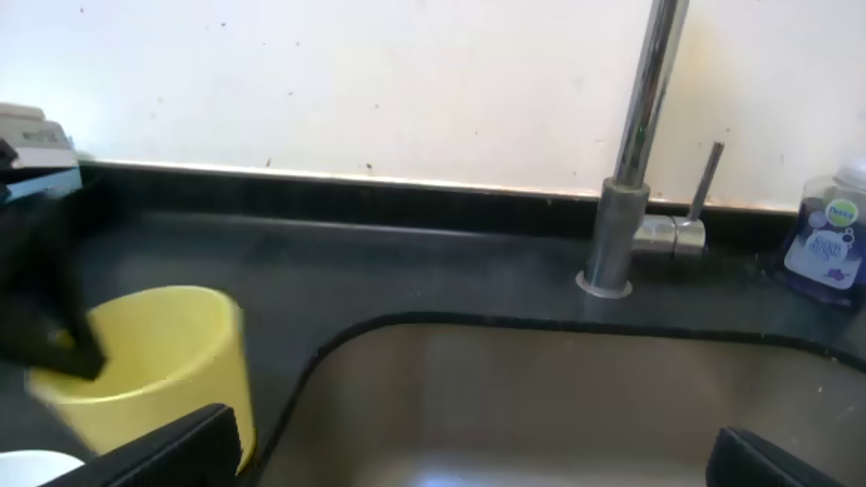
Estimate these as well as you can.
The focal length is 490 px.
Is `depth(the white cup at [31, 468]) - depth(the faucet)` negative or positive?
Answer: negative
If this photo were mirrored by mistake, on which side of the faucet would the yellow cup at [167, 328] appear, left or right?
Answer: right
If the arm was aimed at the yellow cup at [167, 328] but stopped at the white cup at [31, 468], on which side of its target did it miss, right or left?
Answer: left
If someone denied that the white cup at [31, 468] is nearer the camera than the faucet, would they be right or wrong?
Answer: wrong
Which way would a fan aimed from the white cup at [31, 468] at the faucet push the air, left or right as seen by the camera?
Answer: right
